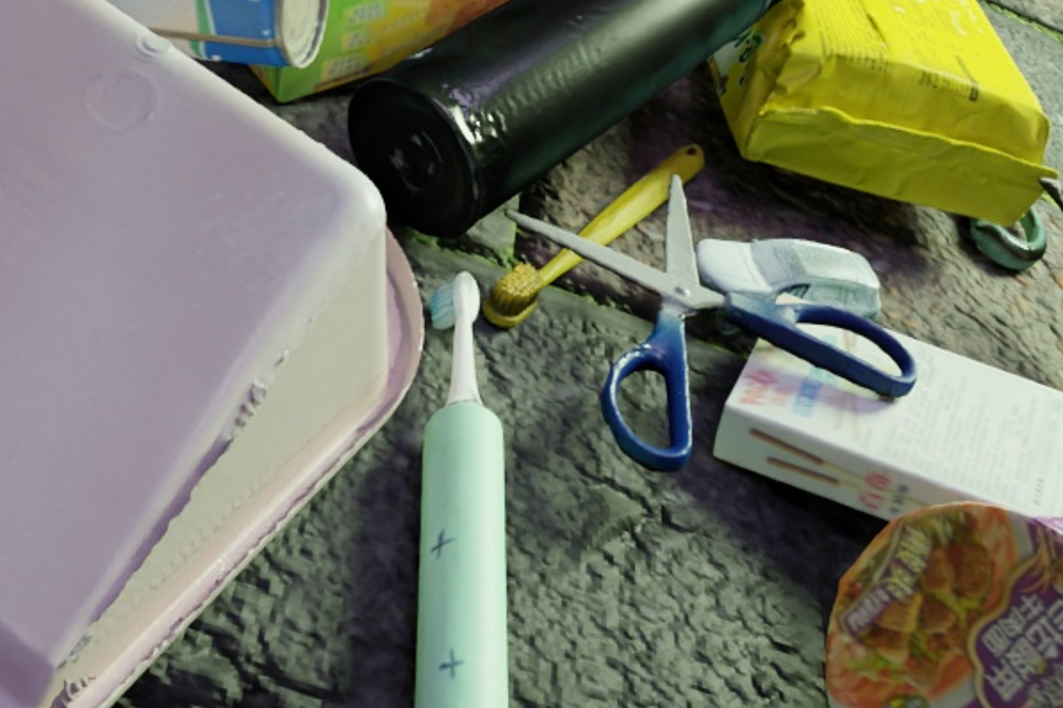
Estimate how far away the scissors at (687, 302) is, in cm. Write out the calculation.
Edge pixels: (611, 434), (900, 340)
Physical span across the line of sight ≈ 11.5 cm
Apparent span = √((900 − 611)² + (434 − 340)²) = 304 px
Focal length ≈ 1640 px
Depth = focal length × physical span / apparent span = 1640 × 11.5 / 304 = 62.0 cm
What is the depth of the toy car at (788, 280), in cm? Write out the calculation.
Edge pixels: (695, 252), (881, 288)
Physical span across the line of sight ≈ 8.0 cm
Apparent span = √((881 − 695)² + (288 − 252)²) = 189 px
Depth = focal length × physical span / apparent span = 1640 × 8.0 / 189 = 69.4 cm
